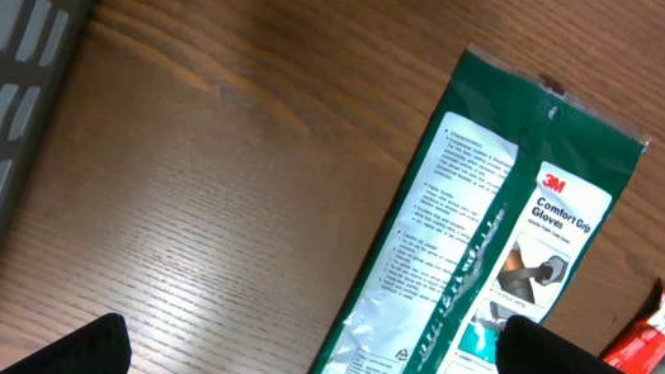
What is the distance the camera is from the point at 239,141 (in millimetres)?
243

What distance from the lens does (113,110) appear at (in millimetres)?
229

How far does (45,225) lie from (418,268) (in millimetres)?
225

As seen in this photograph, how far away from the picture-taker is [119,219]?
237mm

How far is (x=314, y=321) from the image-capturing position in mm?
264

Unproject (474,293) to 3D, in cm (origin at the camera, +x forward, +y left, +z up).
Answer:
(26.6, -9.0, -6.8)

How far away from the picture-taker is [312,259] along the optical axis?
0.259m

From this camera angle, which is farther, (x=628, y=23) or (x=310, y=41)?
(x=628, y=23)

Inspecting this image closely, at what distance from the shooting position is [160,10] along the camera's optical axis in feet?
0.745

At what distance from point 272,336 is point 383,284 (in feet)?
0.259

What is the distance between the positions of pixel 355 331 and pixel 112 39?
0.225 metres

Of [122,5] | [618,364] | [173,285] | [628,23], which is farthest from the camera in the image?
[618,364]

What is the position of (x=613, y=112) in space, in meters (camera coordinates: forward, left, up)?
(0.281, -0.185, 0.049)

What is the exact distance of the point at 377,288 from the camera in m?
0.258

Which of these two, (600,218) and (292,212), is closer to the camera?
(292,212)

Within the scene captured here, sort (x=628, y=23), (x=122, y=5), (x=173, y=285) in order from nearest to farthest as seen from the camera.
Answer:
(x=122, y=5) < (x=173, y=285) < (x=628, y=23)

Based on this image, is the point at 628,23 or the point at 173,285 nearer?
the point at 173,285

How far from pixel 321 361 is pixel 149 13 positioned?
0.233 m

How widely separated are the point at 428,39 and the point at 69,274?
0.848ft

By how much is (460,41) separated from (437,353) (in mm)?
197

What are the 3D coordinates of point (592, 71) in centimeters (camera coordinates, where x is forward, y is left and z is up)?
(27.5, -16.7, 7.5)

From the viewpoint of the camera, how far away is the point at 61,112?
0.736ft

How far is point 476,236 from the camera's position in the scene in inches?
10.31
